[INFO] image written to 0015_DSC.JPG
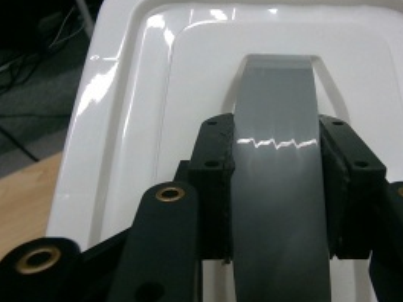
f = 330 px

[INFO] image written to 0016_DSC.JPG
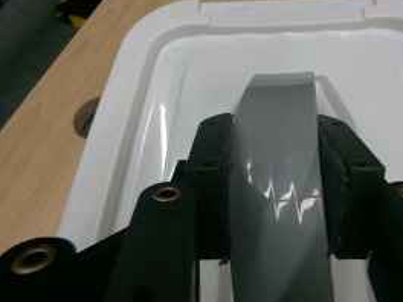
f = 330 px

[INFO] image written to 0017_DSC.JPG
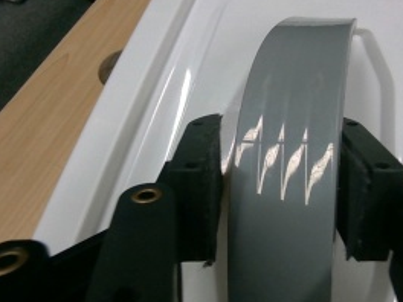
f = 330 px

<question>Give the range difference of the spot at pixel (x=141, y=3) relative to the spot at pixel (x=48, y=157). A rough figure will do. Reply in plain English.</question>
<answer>In this image, the spot at pixel (x=141, y=3) is behind the spot at pixel (x=48, y=157) by roughly 73 mm.</answer>
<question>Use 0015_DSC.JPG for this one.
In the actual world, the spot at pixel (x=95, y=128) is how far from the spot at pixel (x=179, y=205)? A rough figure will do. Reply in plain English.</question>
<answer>The spot at pixel (x=95, y=128) and the spot at pixel (x=179, y=205) sit about 71 mm from each other.</answer>
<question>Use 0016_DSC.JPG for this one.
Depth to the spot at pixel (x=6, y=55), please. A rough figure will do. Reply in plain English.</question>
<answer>Relative to the camera, the spot at pixel (x=6, y=55) sits at a depth of 1426 mm.</answer>
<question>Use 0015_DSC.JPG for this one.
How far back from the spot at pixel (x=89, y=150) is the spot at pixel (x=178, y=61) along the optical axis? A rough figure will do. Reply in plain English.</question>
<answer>The offset in depth of the spot at pixel (x=178, y=61) relative to the spot at pixel (x=89, y=150) is 28 mm.</answer>
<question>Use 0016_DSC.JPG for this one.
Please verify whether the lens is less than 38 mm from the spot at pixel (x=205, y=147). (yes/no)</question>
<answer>No.</answer>
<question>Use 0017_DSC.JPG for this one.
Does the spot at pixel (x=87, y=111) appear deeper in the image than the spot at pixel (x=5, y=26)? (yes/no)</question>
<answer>No.</answer>
